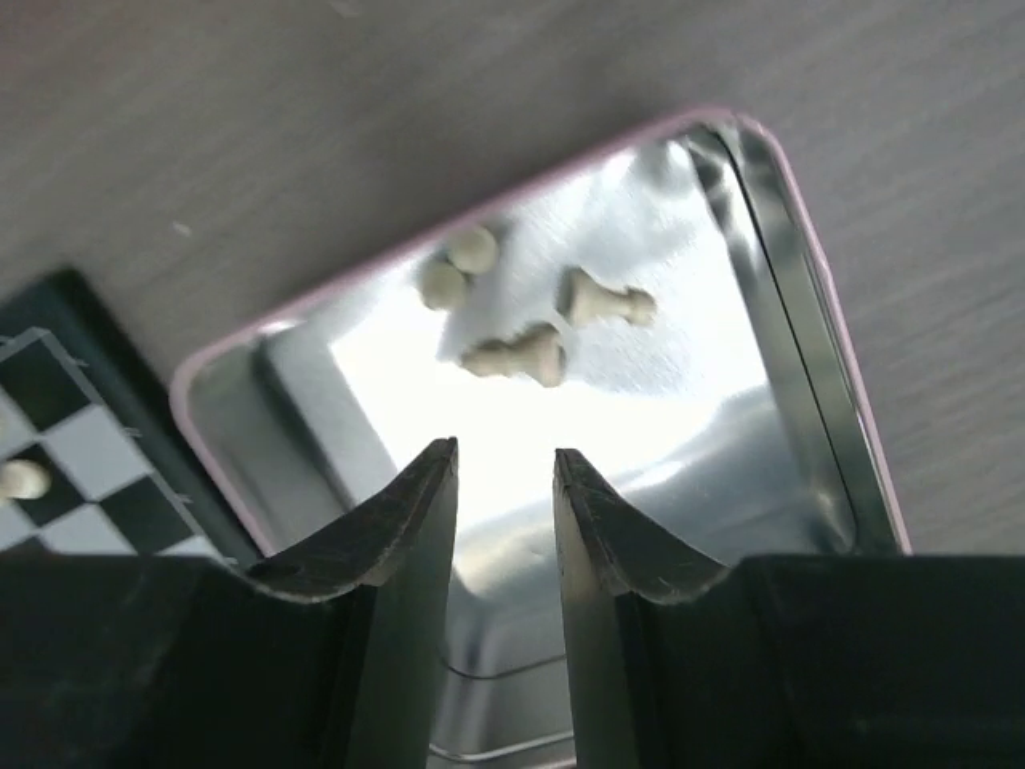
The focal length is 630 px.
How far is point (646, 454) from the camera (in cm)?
23.6
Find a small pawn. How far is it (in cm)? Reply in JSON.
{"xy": [593, 303], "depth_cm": 20.3}
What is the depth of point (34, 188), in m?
0.223
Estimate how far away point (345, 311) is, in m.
0.226
